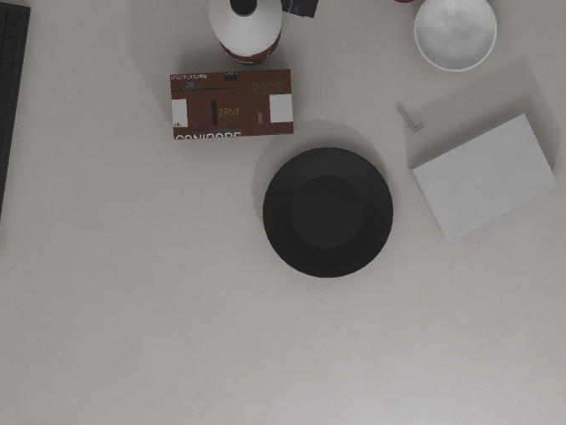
what is distance of the plate near column 328, row 212 to the camera
Tell me briefly.
Answer:
1.35m or so.
How far does the spot at column 306, row 204 lie from the point of view of this shot? Answer in a sentence.
Answer:
Its depth is about 1.35m.
From where this photo was taken, how far away is the bowl near column 455, row 33? Tell me briefly.
Answer:
About 1.34m from the camera.
Say whether the spot at column 255, row 241 is located less than 0.69m from the camera that shot this.
Answer:
No.
